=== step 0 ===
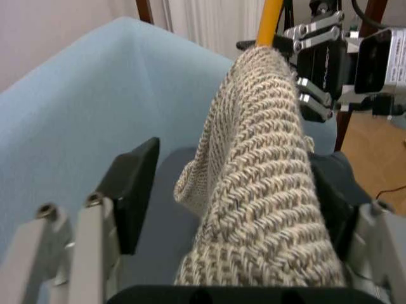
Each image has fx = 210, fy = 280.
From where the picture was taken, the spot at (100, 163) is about 52.2 centimetres away.
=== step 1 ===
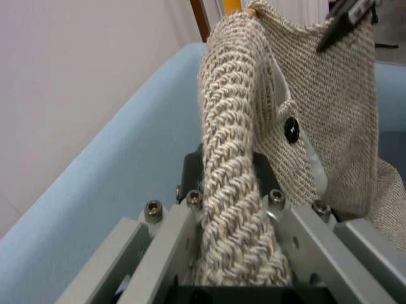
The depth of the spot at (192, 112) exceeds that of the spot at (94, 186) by 23.8 centimetres.
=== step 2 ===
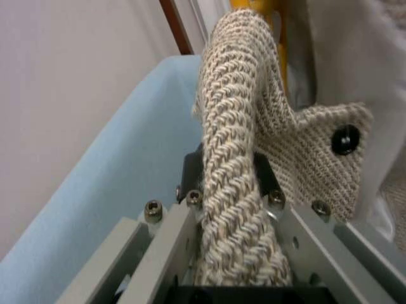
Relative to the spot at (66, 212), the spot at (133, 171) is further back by 9.6 centimetres.
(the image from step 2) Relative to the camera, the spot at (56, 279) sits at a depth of 35.4 centimetres.
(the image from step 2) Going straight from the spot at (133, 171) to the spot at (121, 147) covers 5.1 centimetres.
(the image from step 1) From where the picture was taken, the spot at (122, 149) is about 51.1 centimetres away.
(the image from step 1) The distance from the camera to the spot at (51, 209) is 40.8 centimetres.
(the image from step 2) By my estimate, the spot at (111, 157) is 46.4 centimetres from the camera.
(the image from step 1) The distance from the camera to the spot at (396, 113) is 52.7 centimetres.
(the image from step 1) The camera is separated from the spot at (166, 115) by 61.0 centimetres.
